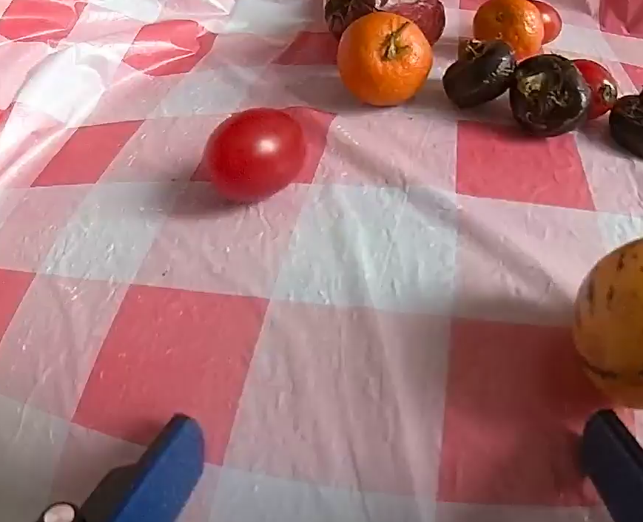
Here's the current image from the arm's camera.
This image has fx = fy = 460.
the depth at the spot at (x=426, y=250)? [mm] roughly 147 millimetres
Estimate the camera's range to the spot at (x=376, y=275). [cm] roughly 14.3 centimetres
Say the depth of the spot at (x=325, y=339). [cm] roughly 13.1 centimetres
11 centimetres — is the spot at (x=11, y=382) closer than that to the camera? nope
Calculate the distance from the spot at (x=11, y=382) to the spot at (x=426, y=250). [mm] roughly 159 millimetres
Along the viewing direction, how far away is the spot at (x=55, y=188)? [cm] roughly 20.8 centimetres
